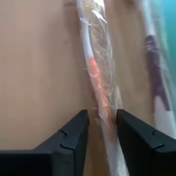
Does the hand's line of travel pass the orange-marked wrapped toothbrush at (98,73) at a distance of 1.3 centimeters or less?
no
